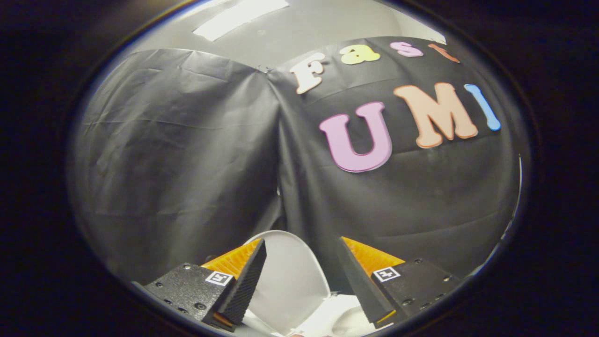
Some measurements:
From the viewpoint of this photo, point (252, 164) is 24 inches away.
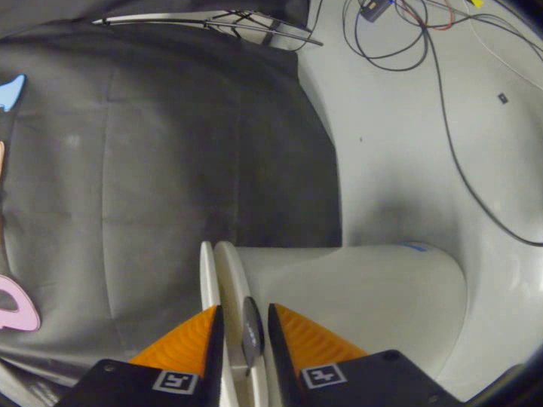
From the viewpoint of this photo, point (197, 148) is 20 inches away.
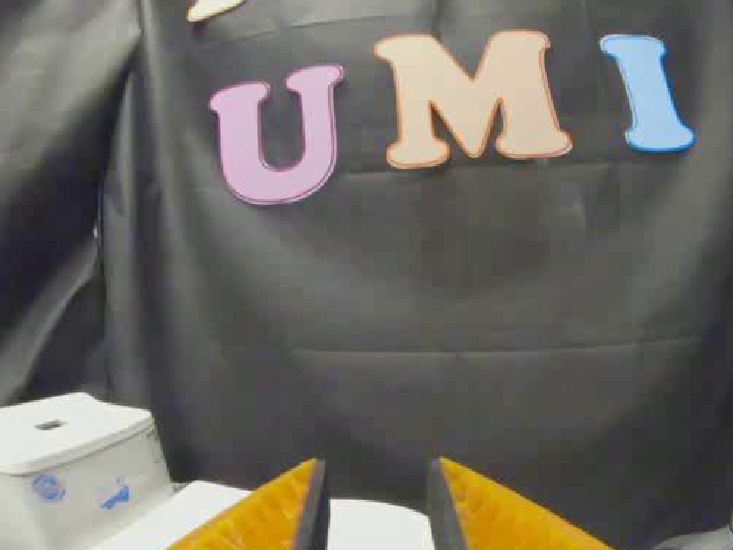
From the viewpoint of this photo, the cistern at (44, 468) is 15 inches away.
